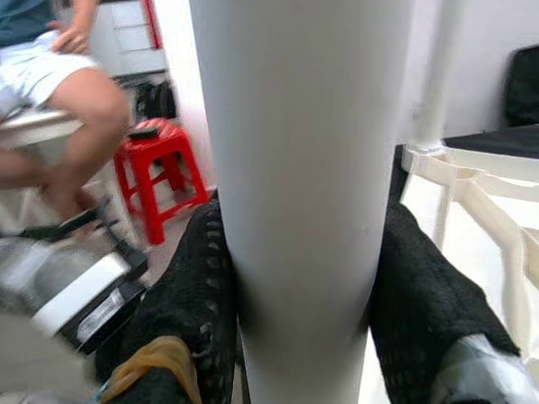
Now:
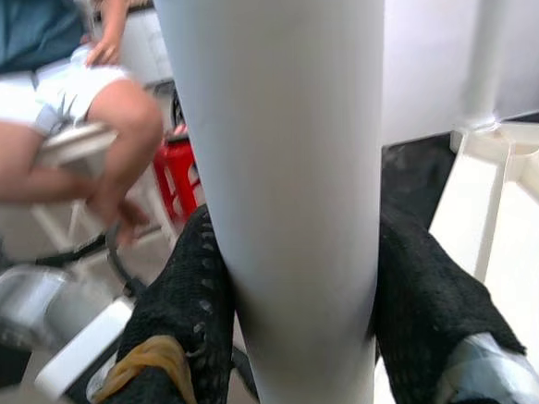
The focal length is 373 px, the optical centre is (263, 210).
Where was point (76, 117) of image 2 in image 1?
[37, 102]
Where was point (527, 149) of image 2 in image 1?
[469, 173]
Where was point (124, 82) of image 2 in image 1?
[92, 72]
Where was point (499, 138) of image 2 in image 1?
[445, 161]
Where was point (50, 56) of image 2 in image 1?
[12, 38]
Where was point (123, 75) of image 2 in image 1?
[91, 64]
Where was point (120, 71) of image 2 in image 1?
[88, 60]
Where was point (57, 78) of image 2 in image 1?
[19, 60]
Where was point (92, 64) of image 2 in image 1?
[59, 50]
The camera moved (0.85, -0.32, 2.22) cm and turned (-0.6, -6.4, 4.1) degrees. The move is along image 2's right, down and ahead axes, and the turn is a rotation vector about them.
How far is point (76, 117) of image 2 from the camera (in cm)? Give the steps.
In image 1: (37, 102)
Lens distortion: small
Corrected for the turn = (37, 102) rotated by (0.6, 6.4, -4.1) degrees = (83, 118)
Disparity in x = 83 - 76 = 7 px, too small to triangulate
Depth by eye ≈ 96.6 cm
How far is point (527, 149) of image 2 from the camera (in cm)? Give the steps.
In image 1: (469, 173)
Lens distortion: small
Corrected for the turn = (469, 173) rotated by (0.6, 6.4, -4.1) degrees = (524, 149)
Disparity in x = 524 - 527 = -3 px, too small to triangulate
Depth by eye ≈ 42.7 cm
